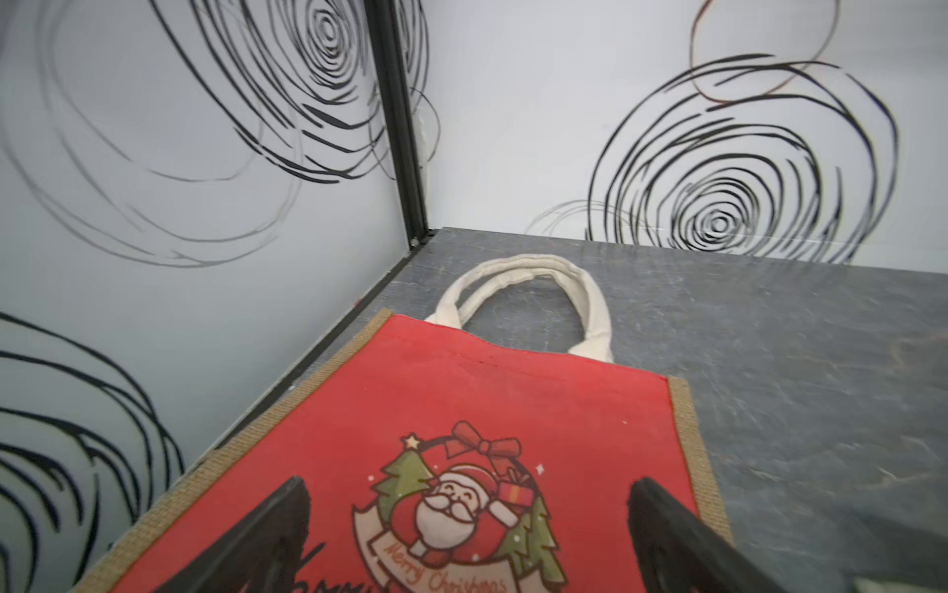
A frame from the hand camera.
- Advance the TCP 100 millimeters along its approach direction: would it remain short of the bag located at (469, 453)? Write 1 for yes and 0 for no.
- 0
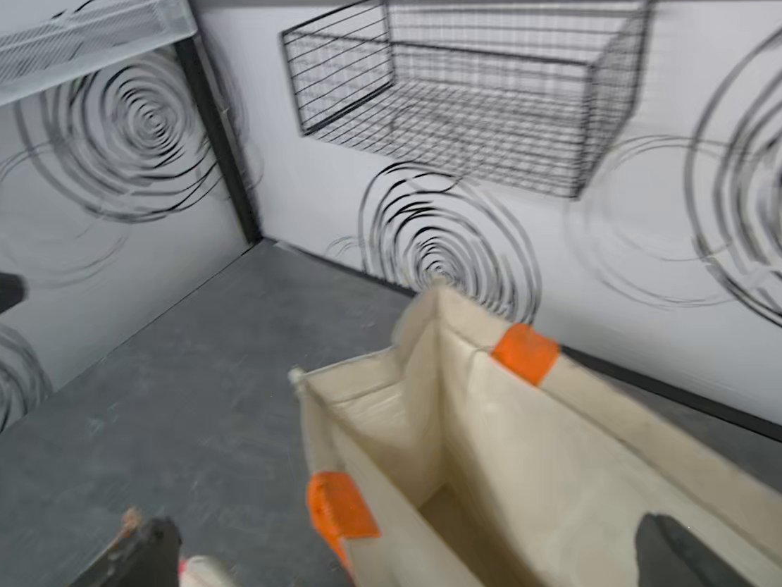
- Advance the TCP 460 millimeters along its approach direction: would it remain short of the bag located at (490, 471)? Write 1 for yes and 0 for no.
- 0
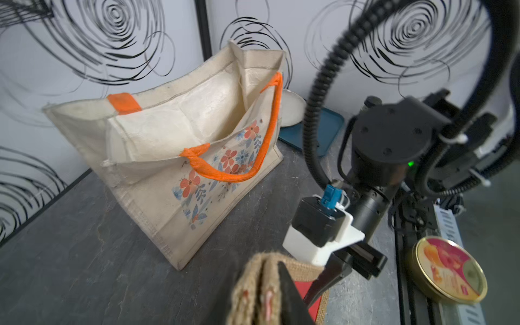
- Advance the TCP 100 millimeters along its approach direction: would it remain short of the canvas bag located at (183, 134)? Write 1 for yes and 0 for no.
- 1
